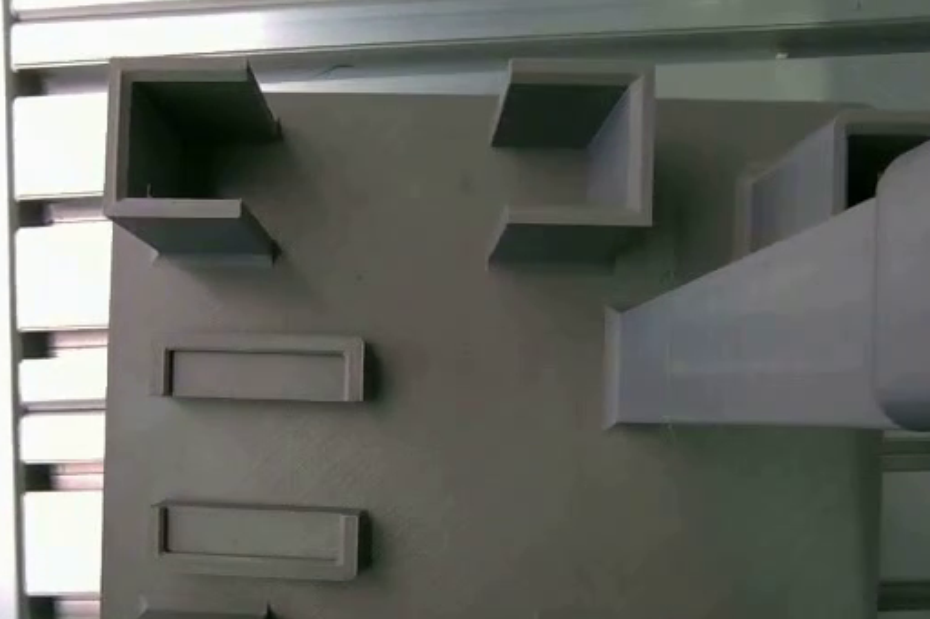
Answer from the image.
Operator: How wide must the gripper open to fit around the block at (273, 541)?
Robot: 1.9 cm
